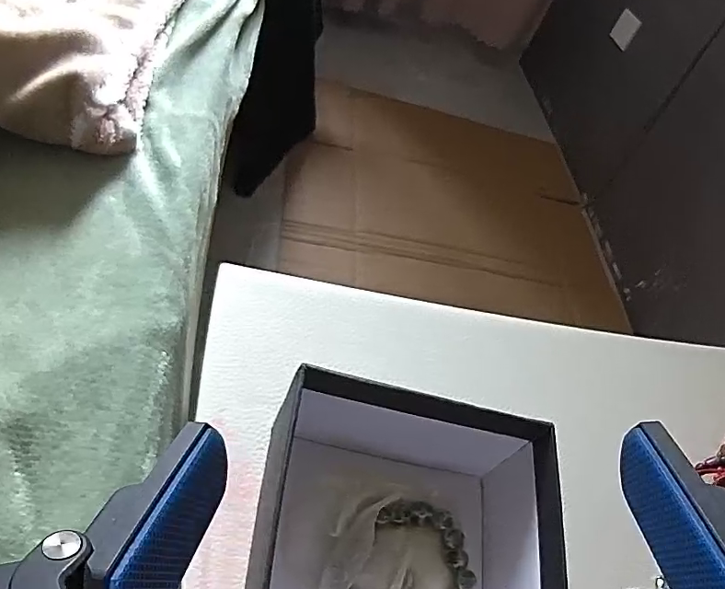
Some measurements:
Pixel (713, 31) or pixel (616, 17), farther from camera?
pixel (616, 17)
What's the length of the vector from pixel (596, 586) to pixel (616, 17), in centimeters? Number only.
134
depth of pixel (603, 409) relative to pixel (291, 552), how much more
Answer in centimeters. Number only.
10
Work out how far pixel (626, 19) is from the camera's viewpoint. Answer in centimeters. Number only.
113
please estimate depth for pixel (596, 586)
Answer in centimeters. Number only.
23
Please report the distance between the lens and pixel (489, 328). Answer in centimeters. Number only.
31
